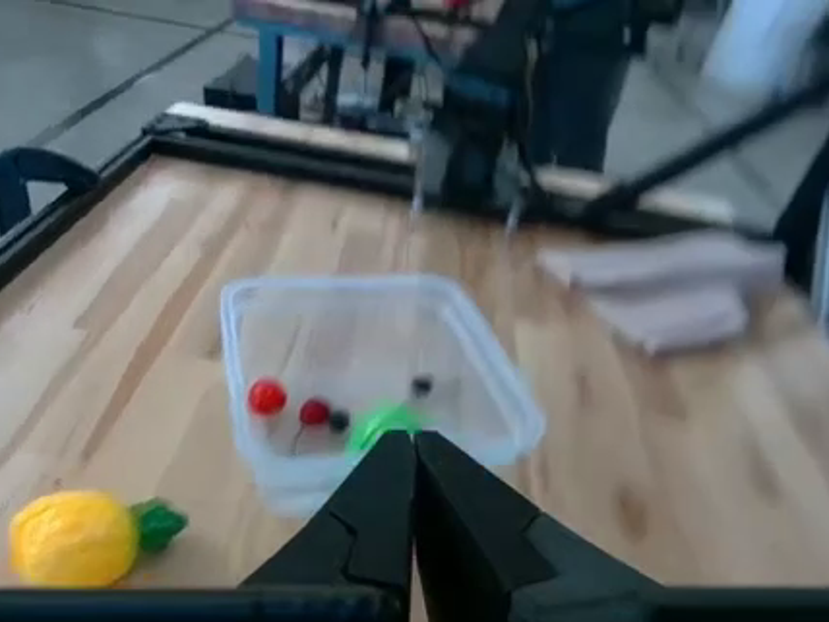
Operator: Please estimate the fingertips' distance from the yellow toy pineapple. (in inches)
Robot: 9.2 inches.
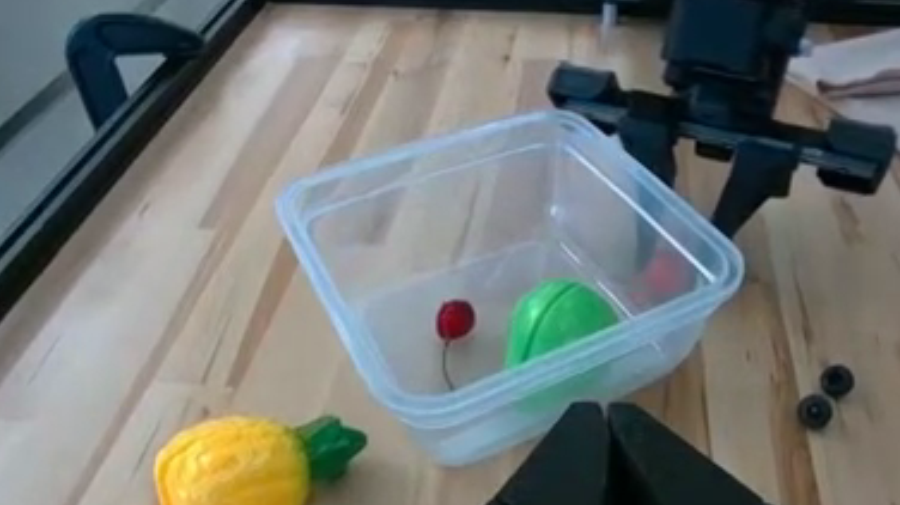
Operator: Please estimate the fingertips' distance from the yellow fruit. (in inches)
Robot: 8.8 inches.
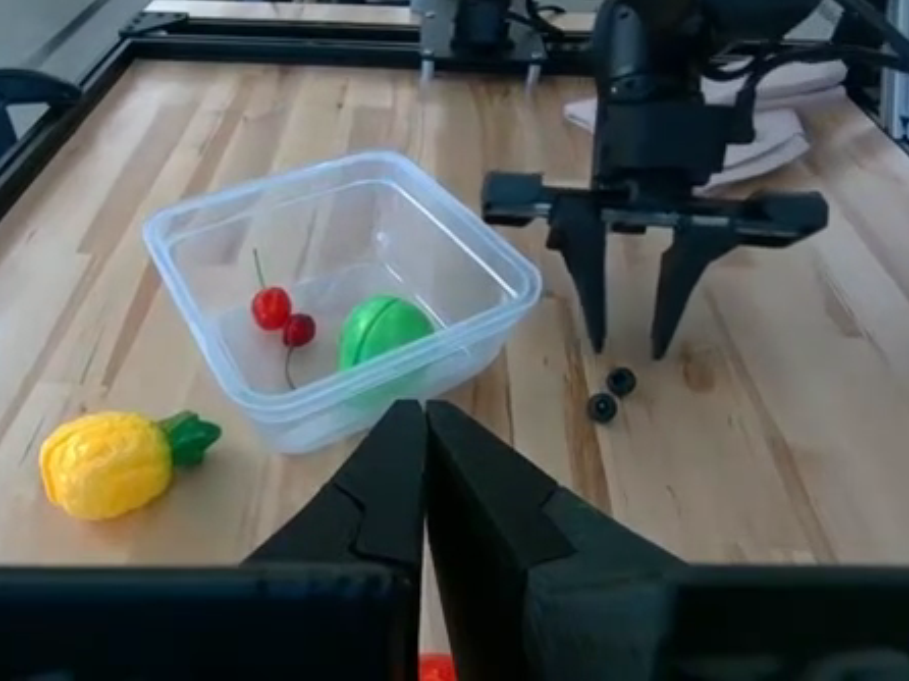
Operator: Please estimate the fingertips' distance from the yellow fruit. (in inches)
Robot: 8.8 inches.
